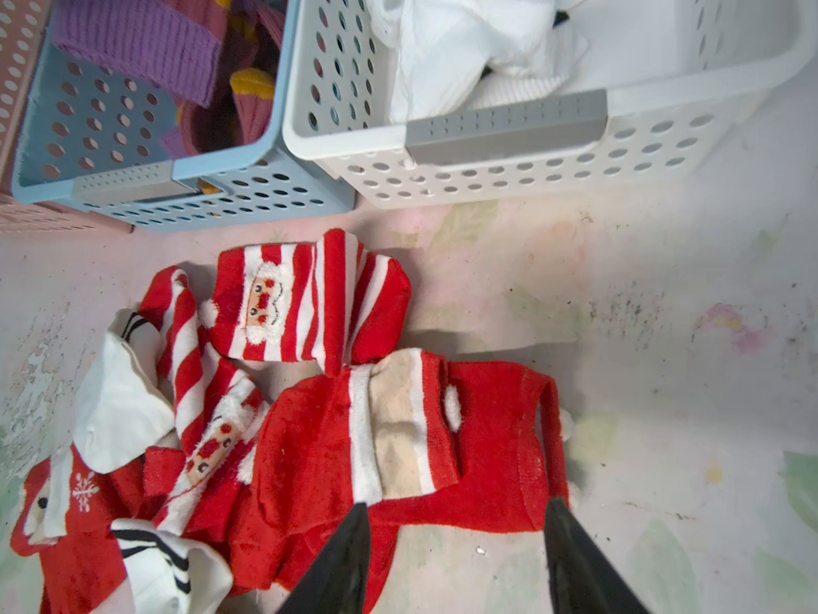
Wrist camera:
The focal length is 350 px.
Q: If this photo were mirrored left to right, would the part of the white basket at (667, 67) end up on the right half?
1. yes
2. no
A: 2. no
Q: Suppose you stand behind the camera facing the same way. Which shoulder, left or right, is the white basket at (667, 67) farther from?
1. left
2. right
A: 1. left
